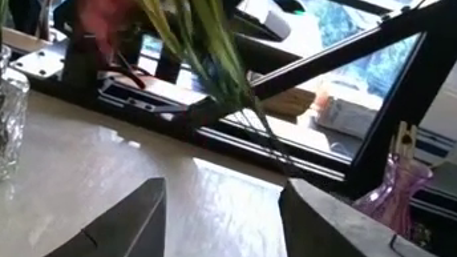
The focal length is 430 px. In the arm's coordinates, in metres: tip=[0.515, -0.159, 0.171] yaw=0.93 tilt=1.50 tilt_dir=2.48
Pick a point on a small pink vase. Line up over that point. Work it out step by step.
Small pink vase: pixel (396, 192)
Going straight down, the gripper lands: below the picture
Gap right in the picture ~ 0.221 m
Gap up in the picture ~ 0.244 m
Picture right, in the arm's axes = (cos(yaw), sin(yaw)) = (cos(0.93), sin(0.93)) = (0.598, 0.802)
Picture up, in the arm's axes = (-sin(yaw), cos(yaw)) = (-0.802, 0.598)
Move = gap right * picture right + gap up * picture up = 0.221 * (0.598, 0.802) + 0.244 * (-0.802, 0.598) = (-0.064, 0.323) m
Goal = tip + move = (0.515, -0.159) + (-0.064, 0.323) = (0.451, 0.164) m
Length of the move = sqrt((-0.064)**2 + 0.323**2) = 0.329 m
Lined up before moving (within 0.02 m)? 0.329 >= 0.02, so no
